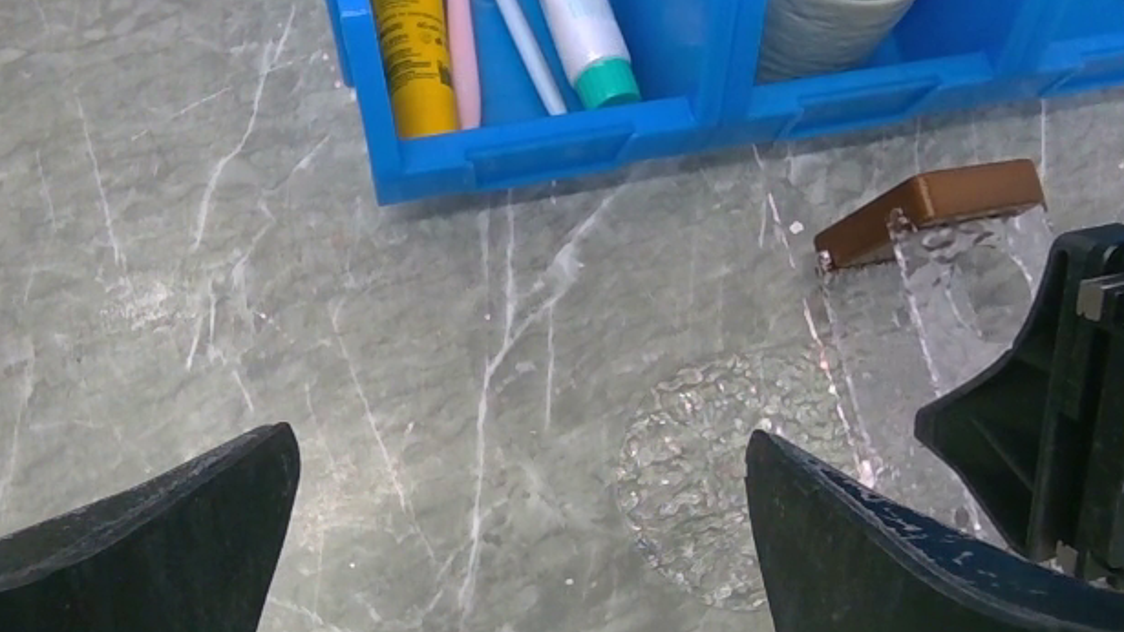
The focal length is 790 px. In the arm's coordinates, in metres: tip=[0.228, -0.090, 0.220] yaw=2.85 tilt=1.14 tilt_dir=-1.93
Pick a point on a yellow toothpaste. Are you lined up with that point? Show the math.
Yellow toothpaste: at (430, 84)
Spot straight below the gripper: (464, 506)
Offset right in the picture ~ -0.024 m
Offset up in the picture ~ 0.185 m
Picture right, in the arm's axes = (cos(yaw), sin(yaw)) = (cos(2.85), sin(2.85)) = (-0.958, 0.287)
Picture up, in the arm's axes = (-sin(yaw), cos(yaw)) = (-0.287, -0.958)
Move = offset right * picture right + offset up * picture up = -0.024 * (-0.958, 0.287) + 0.185 * (-0.287, -0.958) = (-0.030, -0.184) m
Goal = tip + move = (0.228, -0.090) + (-0.030, -0.184) = (0.198, -0.274) m
Distance to move = sqrt((-0.030)**2 + (-0.184)**2) = 0.186 m
Lined up (within 0.02 m)? 0.186 >= 0.02, so no
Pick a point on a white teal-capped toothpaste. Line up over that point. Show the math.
White teal-capped toothpaste: at (613, 83)
Spot straight below the gripper: (464, 506)
Offset right in the picture ~ 0.060 m
Offset up in the picture ~ 0.191 m
Picture right, in the arm's axes = (cos(yaw), sin(yaw)) = (cos(2.85), sin(2.85)) = (-0.958, 0.287)
Picture up, in the arm's axes = (-sin(yaw), cos(yaw)) = (-0.287, -0.958)
Move = offset right * picture right + offset up * picture up = 0.060 * (-0.958, 0.287) + 0.191 * (-0.287, -0.958) = (-0.112, -0.166) m
Goal = tip + move = (0.228, -0.090) + (-0.112, -0.166) = (0.116, -0.256) m
Distance to move = sqrt((-0.112)**2 + (-0.166)**2) = 0.200 m
Lined up before the move (within 0.02 m)? 0.200 >= 0.02, so no
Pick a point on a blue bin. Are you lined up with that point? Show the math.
Blue bin: at (1055, 0)
Spot straight below the gripper: (464, 506)
Offset right in the picture ~ 0.249 m
Offset up in the picture ~ 0.220 m
Picture right, in the arm's axes = (cos(yaw), sin(yaw)) = (cos(2.85), sin(2.85)) = (-0.958, 0.287)
Picture up, in the arm's axes = (-sin(yaw), cos(yaw)) = (-0.287, -0.958)
Move = offset right * picture right + offset up * picture up = 0.249 * (-0.958, 0.287) + 0.220 * (-0.287, -0.958) = (-0.302, -0.139) m
Goal = tip + move = (0.228, -0.090) + (-0.302, -0.139) = (-0.074, -0.229) m
Distance to move = sqrt((-0.302)**2 + (-0.139)**2) = 0.332 m
Lined up (within 0.02 m)? 0.332 >= 0.02, so no
